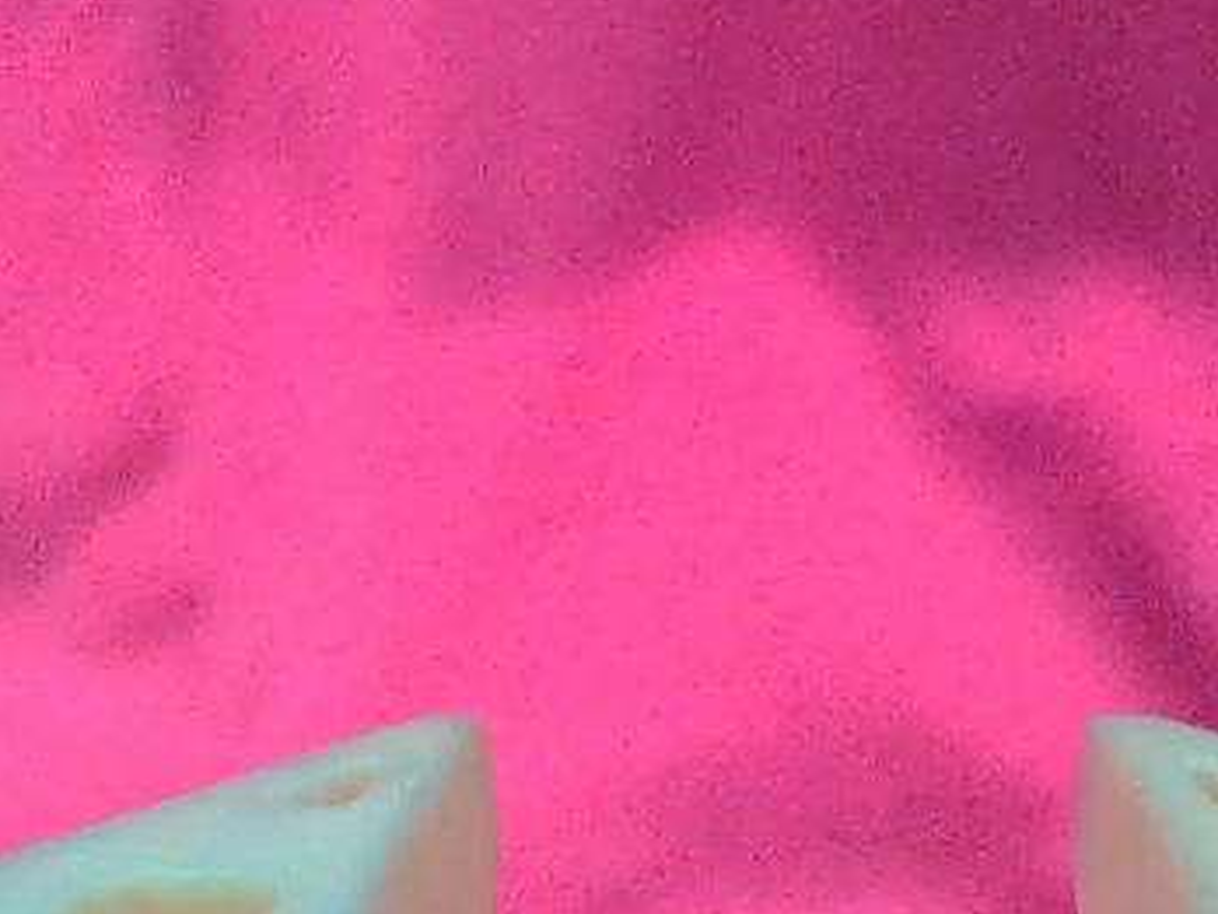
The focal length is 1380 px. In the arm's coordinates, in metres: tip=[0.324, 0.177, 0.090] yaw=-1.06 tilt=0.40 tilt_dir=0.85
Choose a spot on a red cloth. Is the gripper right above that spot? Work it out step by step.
Red cloth: at (789, 110)
Going straight down, the gripper lands at: (863, 526)
Offset right in the image ≈ -0.008 m
Offset up in the image ≈ 0.048 m
Image right, in the arm's axes = (cos(yaw), sin(yaw)) = (cos(-1.06), sin(-1.06)) = (0.489, -0.872)
Image up, in the arm's axes = (-sin(yaw), cos(yaw)) = (0.872, 0.489)
Move = offset right × image right + offset up × image up = -0.008 × (0.489, -0.872) + 0.048 × (0.872, 0.489) = (0.038, 0.030) m
Goal = tip + move = (0.324, 0.177) + (0.038, 0.030) = (0.362, 0.207) m
Distance to move = √(0.038² + 0.030²) = 0.048 m
Lined up (within 0.02 m)? 0.048 ≥ 0.02, so no
